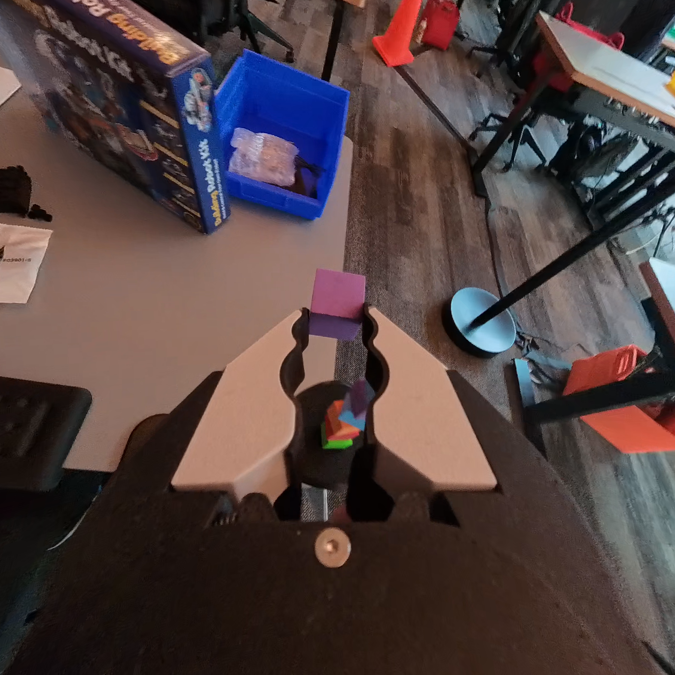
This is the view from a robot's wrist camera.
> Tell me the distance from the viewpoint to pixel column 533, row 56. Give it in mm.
2050 millimeters.
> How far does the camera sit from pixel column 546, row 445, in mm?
1357 millimeters.
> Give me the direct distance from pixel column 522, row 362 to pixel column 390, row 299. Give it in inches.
28.4 inches.
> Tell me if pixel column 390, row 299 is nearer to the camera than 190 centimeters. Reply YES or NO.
YES.
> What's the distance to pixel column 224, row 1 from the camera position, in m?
1.193 meters.
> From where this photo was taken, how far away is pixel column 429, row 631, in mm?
41 millimeters.
